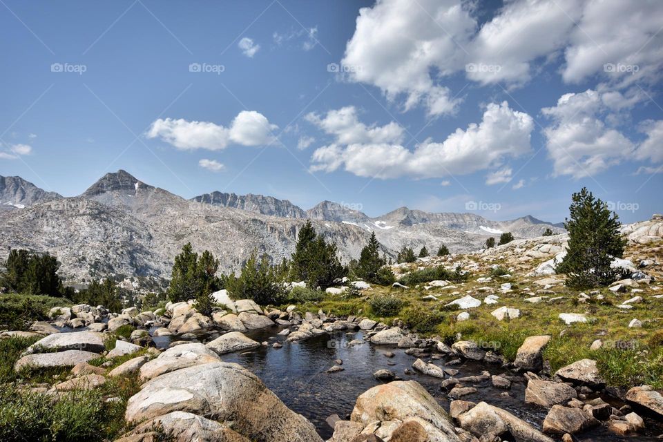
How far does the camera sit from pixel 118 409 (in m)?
10.2

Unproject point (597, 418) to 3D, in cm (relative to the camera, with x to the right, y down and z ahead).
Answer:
(1272, 948, 1470)

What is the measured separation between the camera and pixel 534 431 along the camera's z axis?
1351 centimetres

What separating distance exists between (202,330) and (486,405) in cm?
3613

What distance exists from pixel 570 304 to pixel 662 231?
59.3m

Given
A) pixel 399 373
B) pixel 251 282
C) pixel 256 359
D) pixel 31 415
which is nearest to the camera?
pixel 31 415

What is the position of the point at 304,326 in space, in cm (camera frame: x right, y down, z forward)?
(-342, 1320, 3847)

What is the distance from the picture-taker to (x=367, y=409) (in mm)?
14711

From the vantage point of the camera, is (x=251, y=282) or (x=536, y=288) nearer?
(x=536, y=288)

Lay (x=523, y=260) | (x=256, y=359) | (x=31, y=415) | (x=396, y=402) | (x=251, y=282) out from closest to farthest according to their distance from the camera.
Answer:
1. (x=31, y=415)
2. (x=396, y=402)
3. (x=256, y=359)
4. (x=251, y=282)
5. (x=523, y=260)

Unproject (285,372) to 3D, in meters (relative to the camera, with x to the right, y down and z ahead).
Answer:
(-3.58, 11.80, 23.89)

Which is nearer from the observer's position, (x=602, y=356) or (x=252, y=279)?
(x=602, y=356)

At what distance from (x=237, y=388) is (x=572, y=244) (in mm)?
45900

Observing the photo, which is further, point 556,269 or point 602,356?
point 556,269

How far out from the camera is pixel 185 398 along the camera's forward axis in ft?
33.6

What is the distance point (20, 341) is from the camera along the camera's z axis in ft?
62.0

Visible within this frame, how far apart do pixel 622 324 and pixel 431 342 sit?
14.2 meters

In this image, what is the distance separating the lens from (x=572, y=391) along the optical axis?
673 inches

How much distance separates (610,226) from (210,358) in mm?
44844

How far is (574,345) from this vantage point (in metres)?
21.2

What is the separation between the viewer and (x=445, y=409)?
16688mm

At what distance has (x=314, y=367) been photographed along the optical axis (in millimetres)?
24797

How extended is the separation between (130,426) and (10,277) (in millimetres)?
85490
